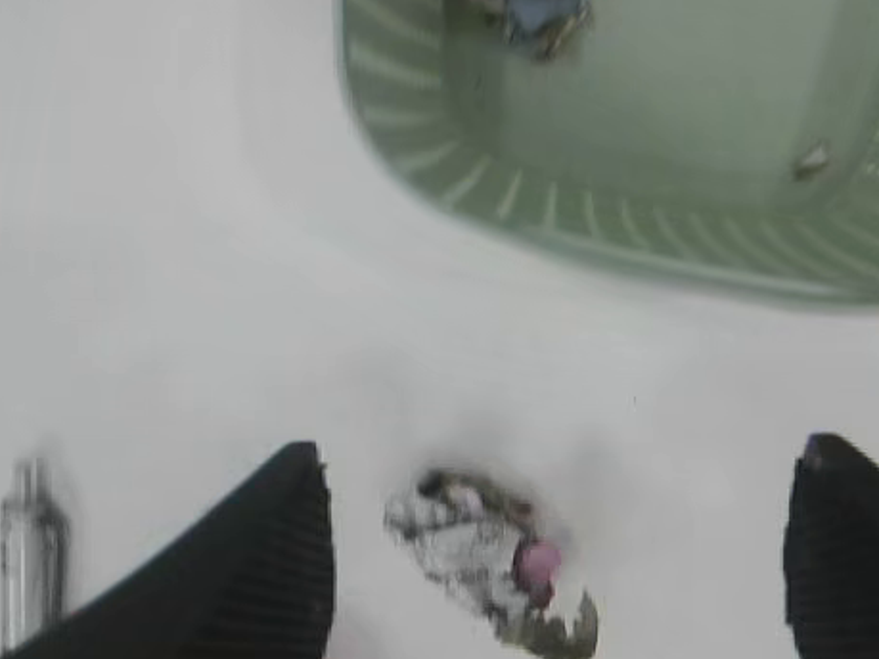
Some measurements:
Distance and direction, both horizontal and vertical, from the gripper's aim to the grey pen?
1. 14.1 cm to the right, 9.7 cm down
2. 14.1 cm to the left, 9.7 cm up
3. 14.1 cm to the left, 9.7 cm down
4. 14.1 cm to the right, 9.7 cm up
3
By how much should the gripper move forward to bring its tips level with the grey pen?
1. 11.1 cm
2. 7.4 cm
3. 16.7 cm
1
